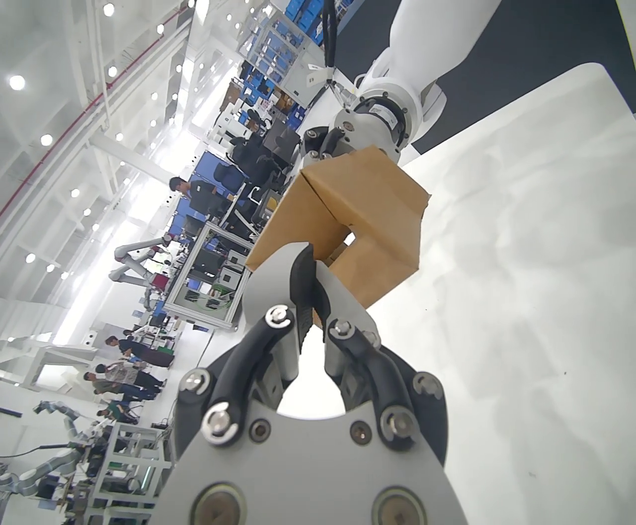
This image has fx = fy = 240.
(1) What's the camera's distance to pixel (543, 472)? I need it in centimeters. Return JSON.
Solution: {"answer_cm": 17.5}
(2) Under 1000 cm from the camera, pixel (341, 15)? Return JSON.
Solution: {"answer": true}
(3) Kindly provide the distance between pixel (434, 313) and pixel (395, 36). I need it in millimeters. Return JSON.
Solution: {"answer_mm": 335}
